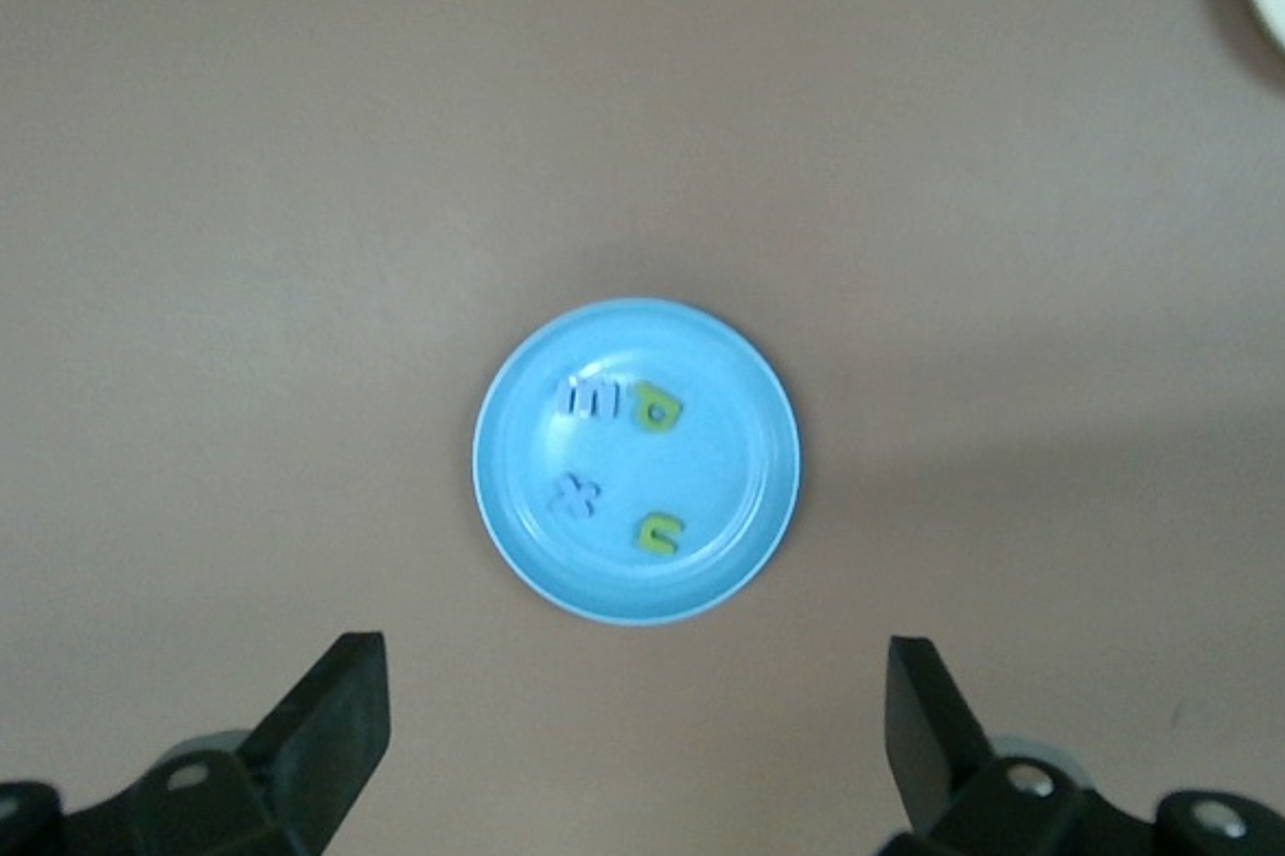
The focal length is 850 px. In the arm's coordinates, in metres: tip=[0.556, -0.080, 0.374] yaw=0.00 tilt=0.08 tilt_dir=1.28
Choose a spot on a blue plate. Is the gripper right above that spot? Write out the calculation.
Blue plate: at (635, 436)
Where the gripper would land: (662, 456)
Error right in the picture ≈ -0.016 m
Error up in the picture ≈ 0.013 m
Picture right, in the arm's axes = (cos(yaw), sin(yaw)) = (cos(0.00), sin(0.00)) = (1.000, 0.000)
Picture up, in the arm's axes = (-sin(yaw), cos(yaw)) = (0.000, 1.000)
Move = error right × picture right + error up × picture up = -0.016 × (1.000, 0.000) + 0.013 × (0.000, 1.000) = (-0.016, 0.013) m
Target = tip + move = (0.556, -0.080) + (-0.016, 0.013) = (0.540, -0.067) m
Length of the move = √((-0.016)² + 0.013²) = 0.021 m
Lined up (within 0.02 m)? 0.021 ≥ 0.02, so no
